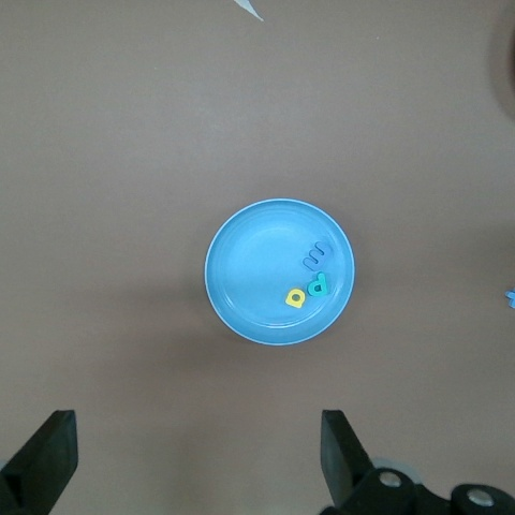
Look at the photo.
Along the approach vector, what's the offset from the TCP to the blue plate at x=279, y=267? Approx. 40.4 centimetres
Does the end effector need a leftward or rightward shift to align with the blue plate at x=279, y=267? Right
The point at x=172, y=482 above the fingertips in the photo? No
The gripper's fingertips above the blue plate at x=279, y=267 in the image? No
